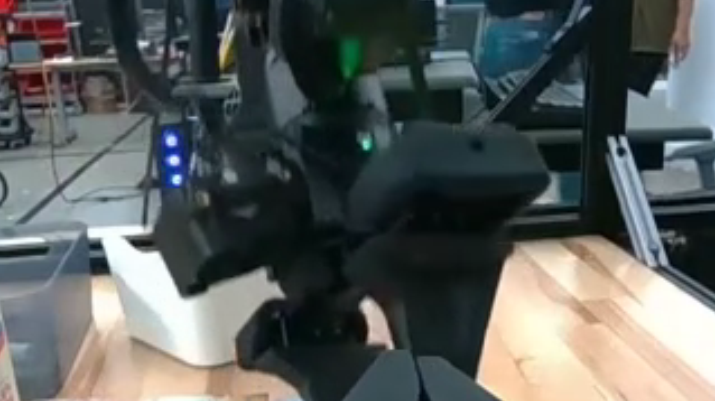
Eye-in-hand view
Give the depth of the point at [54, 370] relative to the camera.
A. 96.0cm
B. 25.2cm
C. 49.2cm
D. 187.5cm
C
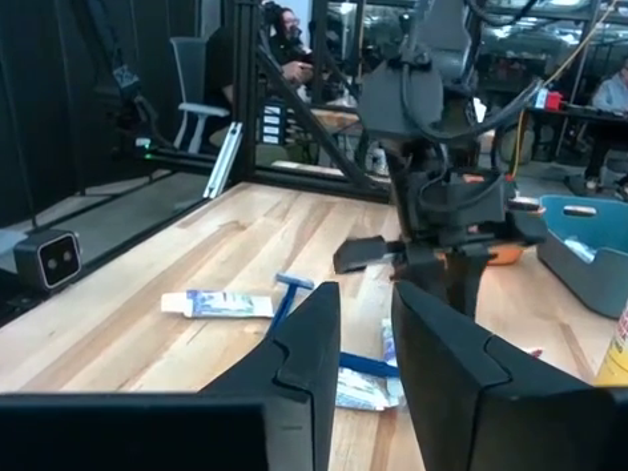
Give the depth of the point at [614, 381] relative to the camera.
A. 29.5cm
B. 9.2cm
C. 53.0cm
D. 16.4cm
A
